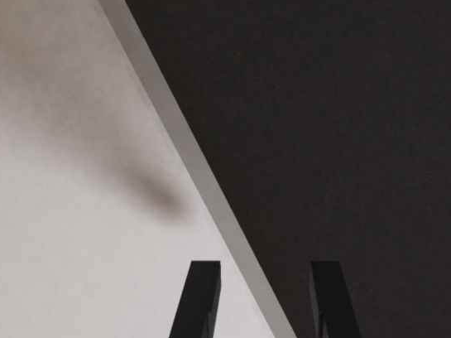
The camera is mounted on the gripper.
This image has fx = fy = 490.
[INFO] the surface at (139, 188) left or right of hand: Left.
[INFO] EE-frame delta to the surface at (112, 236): 6.2 cm to the left; 0.1 cm up; 2.9 cm forward.
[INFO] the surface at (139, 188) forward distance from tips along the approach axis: 2.7 cm.
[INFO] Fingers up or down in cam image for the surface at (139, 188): Up.
